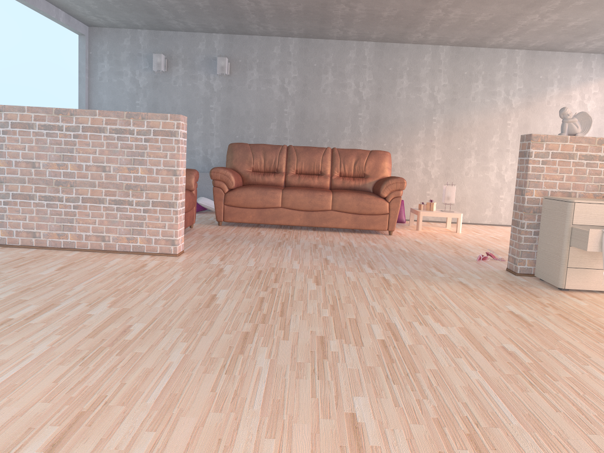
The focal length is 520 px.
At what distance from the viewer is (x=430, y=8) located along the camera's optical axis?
5618 mm

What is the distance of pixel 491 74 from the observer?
24.0ft

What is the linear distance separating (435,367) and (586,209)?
2044 mm

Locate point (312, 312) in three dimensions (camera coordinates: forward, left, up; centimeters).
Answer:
(267, -6, -44)

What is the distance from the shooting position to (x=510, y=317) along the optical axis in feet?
9.14

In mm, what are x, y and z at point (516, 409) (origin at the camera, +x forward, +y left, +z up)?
(1702, -699, -596)

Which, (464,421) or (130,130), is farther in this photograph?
(130,130)

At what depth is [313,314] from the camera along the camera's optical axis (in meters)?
2.65

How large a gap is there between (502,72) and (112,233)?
5832 mm

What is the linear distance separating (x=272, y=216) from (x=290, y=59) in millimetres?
2678

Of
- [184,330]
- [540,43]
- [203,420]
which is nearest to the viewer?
[203,420]

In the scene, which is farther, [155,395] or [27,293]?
[27,293]

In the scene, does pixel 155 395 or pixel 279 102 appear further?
pixel 279 102

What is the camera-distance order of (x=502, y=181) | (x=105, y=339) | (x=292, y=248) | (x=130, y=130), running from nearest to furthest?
(x=105, y=339), (x=130, y=130), (x=292, y=248), (x=502, y=181)

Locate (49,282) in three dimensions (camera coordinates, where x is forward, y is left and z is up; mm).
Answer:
(2995, 1444, -319)

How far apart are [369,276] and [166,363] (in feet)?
6.46

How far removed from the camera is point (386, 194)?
5778 millimetres

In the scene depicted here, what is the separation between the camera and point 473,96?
24.1ft

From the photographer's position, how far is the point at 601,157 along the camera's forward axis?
383 centimetres

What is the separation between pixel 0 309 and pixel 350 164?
4632 millimetres

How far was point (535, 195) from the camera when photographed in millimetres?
3865

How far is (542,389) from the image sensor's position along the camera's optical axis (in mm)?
1878

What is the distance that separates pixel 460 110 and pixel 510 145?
2.85 feet
